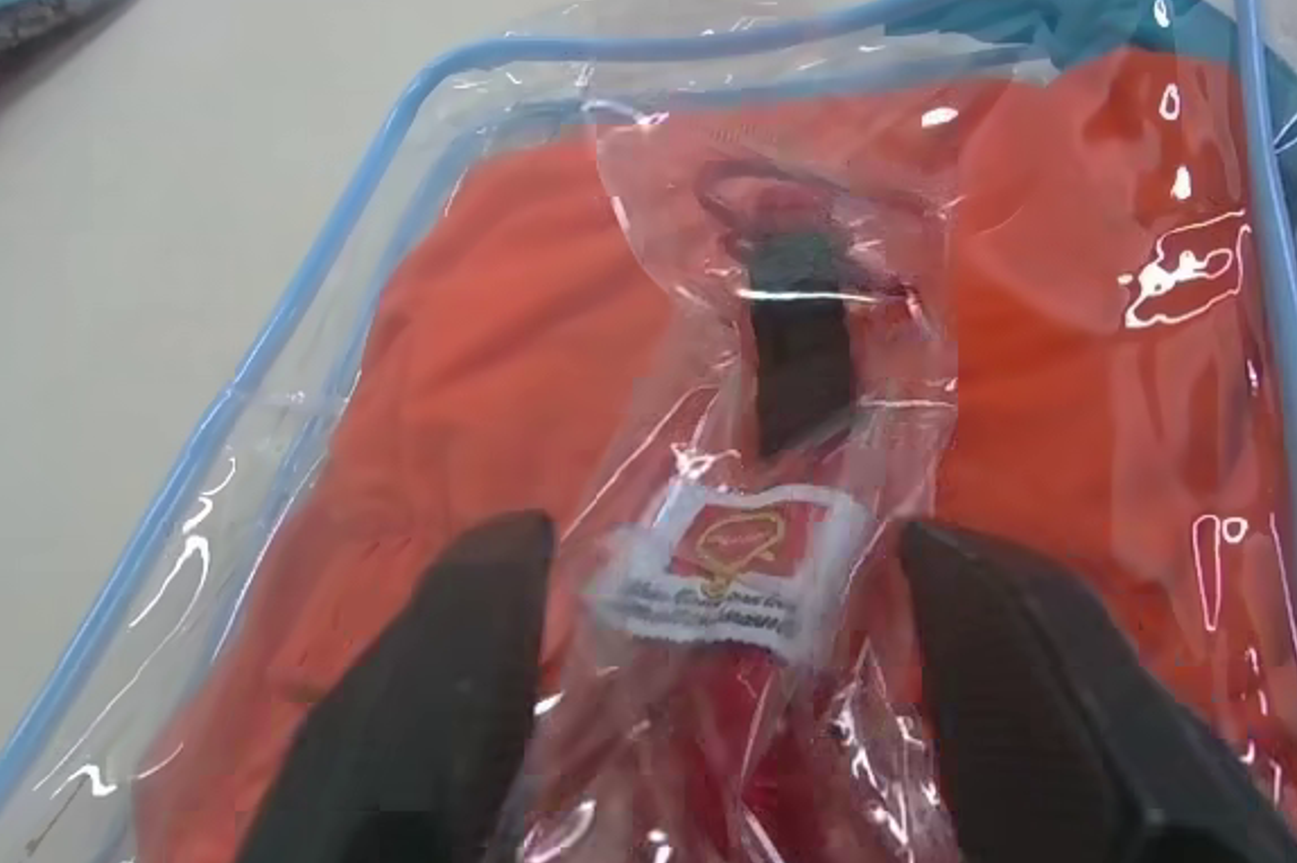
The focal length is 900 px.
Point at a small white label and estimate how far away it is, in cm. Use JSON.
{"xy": [726, 565], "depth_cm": 10.4}
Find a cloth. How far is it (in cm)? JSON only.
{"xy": [495, 294], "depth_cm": 15.4}
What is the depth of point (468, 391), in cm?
14.8
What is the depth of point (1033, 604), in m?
0.07
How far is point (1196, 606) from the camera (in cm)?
9.7
